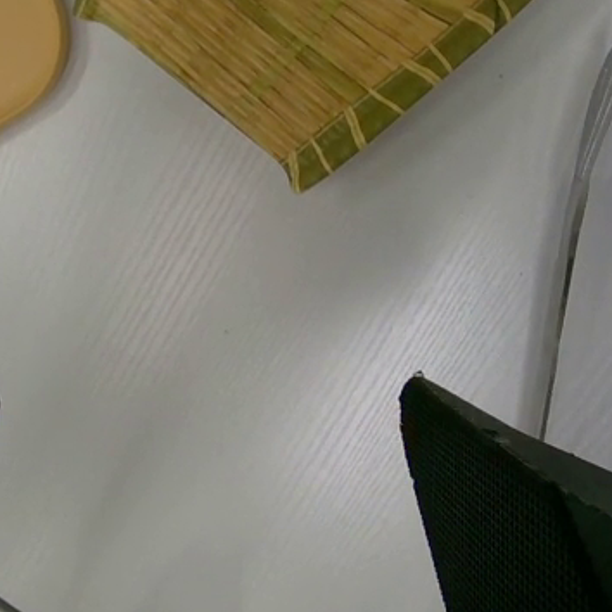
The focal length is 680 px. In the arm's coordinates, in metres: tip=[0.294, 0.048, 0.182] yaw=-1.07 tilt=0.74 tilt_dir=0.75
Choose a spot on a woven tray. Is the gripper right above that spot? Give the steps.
Woven tray: at (308, 4)
Spot straight below the gripper: (278, 282)
Gap right in the picture ≈ 0.011 m
Gap up in the picture ≈ 0.118 m
Picture right, in the arm's axes = (cos(yaw), sin(yaw)) = (cos(-1.07), sin(-1.07)) = (0.480, -0.877)
Picture up, in the arm's axes = (-sin(yaw), cos(yaw)) = (0.877, 0.480)
Move = gap right * picture right + gap up * picture up = 0.011 * (0.480, -0.877) + 0.118 * (0.877, 0.480) = (0.109, 0.047) m
New position = tip + move = (0.294, 0.048) + (0.109, 0.047) = (0.403, 0.095) m
Length of the move = sqrt(0.109^2 + 0.047^2) = 0.119 m
Lined up (within 0.02 m)? 0.119 >= 0.02, so no
